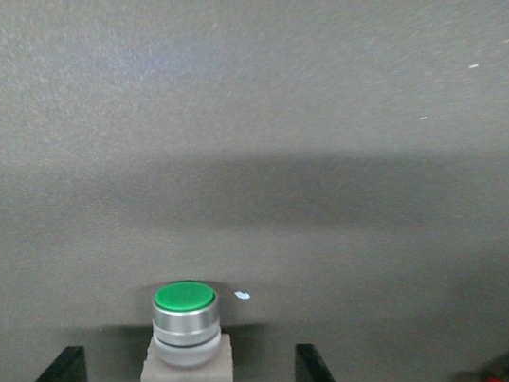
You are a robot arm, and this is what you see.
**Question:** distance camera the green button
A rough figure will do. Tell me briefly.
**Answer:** Maybe 0.15 m.

